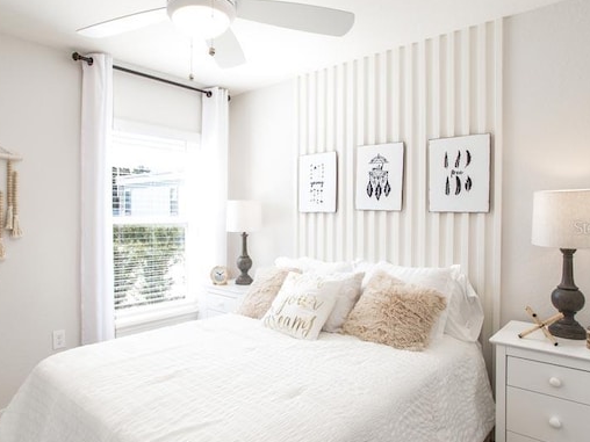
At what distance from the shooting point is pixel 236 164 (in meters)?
3.95

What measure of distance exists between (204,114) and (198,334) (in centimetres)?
218

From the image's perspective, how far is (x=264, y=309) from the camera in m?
2.56

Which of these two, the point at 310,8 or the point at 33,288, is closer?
the point at 310,8

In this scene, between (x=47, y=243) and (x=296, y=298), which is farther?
(x=47, y=243)

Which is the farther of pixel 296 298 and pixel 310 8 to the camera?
pixel 296 298

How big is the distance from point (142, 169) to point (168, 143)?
34 cm

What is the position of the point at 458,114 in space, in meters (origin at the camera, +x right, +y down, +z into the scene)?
(1.02, -0.67, 2.55)

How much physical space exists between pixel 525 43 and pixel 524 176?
2.49 feet

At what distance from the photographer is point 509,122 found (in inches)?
94.1

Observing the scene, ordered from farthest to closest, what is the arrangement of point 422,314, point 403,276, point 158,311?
point 158,311 → point 403,276 → point 422,314

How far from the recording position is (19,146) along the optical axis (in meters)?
2.61

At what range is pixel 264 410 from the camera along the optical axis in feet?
4.51

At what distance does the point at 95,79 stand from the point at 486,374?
317cm

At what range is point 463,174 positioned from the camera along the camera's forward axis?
2.50 meters

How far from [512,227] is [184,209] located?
268 centimetres

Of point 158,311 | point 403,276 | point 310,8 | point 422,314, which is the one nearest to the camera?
point 310,8

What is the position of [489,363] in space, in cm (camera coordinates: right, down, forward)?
(118, 87, 244)

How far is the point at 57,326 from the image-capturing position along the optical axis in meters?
2.78

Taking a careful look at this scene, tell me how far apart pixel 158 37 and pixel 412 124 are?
1.79 meters

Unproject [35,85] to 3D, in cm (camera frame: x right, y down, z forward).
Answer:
(-179, -93, 267)

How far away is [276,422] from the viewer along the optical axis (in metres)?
1.29

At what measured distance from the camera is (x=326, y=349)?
6.54 feet
